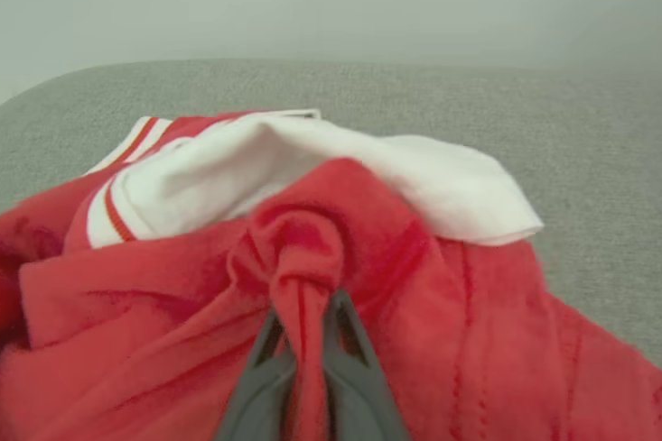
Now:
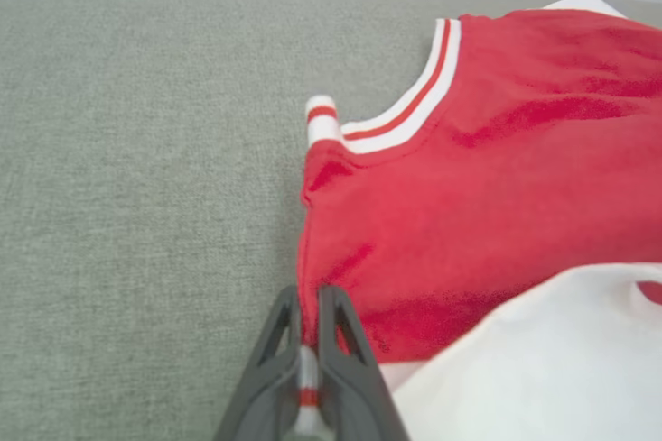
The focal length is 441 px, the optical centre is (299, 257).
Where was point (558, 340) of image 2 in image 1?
out of view
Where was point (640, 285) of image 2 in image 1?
out of view
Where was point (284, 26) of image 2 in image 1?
[595, 250]
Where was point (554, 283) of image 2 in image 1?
out of view
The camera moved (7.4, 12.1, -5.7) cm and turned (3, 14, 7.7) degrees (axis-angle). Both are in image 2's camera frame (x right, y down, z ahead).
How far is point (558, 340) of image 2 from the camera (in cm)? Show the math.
Match in image 1: out of view, so can't triangulate
Estimated depth ≈ 11.9 cm
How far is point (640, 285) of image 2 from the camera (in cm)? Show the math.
Match in image 1: out of view, so can't triangulate
Estimated depth ≈ 12.9 cm
